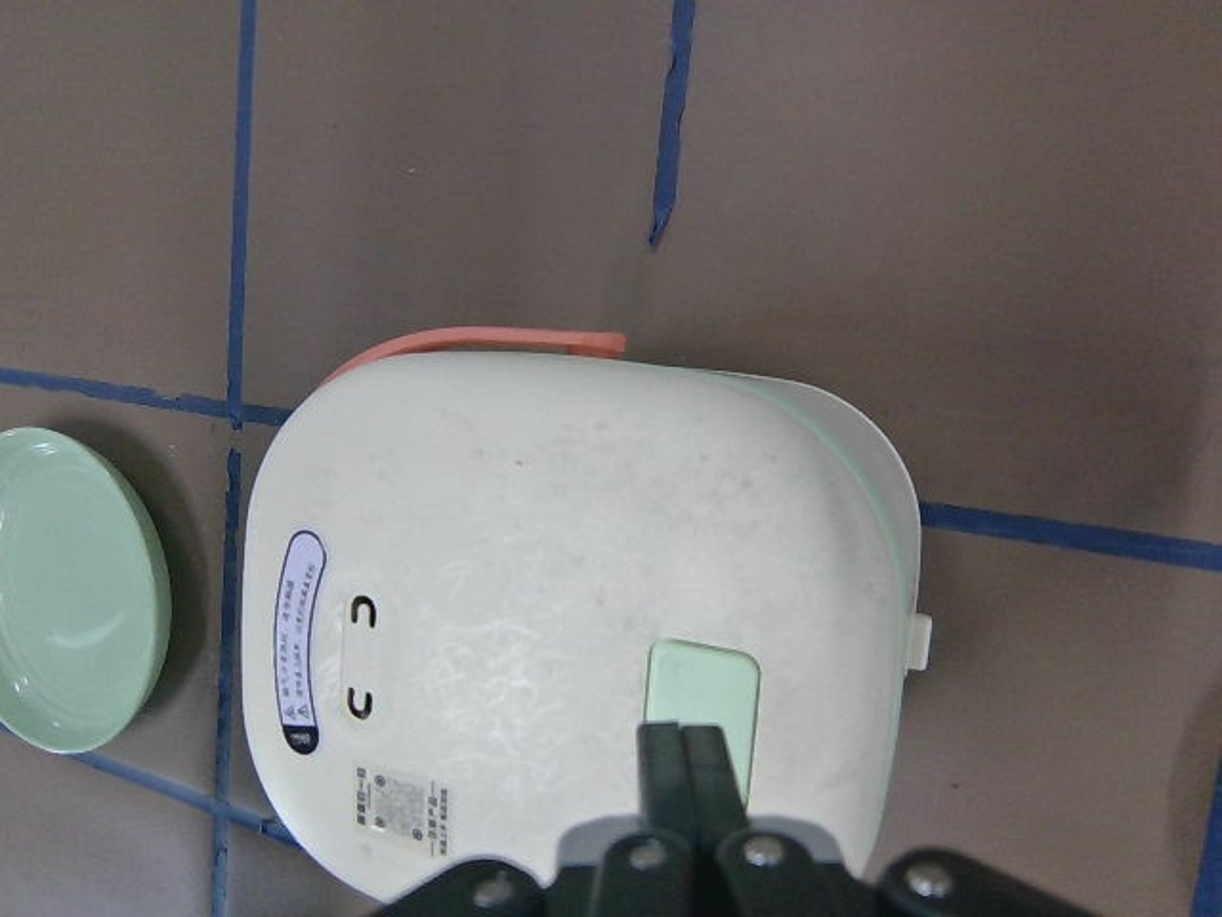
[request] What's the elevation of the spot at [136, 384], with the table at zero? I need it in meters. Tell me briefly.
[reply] Measured up from the table, the spot at [136, 384] is at 0.000 meters.
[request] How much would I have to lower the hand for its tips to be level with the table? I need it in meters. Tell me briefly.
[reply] To bring its tips level with the table, the hand must descend 0.229 meters.
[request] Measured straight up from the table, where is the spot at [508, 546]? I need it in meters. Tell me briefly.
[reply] Relative to the table, the height of the spot at [508, 546] is 0.188 meters.
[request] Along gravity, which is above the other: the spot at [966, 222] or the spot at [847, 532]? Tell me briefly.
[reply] Of the spot at [966, 222] and the spot at [847, 532], the spot at [847, 532] is higher.
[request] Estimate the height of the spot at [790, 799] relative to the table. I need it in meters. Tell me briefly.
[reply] The spot at [790, 799] is 0.184 meters above the table.
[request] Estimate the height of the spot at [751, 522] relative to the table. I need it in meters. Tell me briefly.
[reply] Measured up from the table, the spot at [751, 522] is at 0.184 meters.
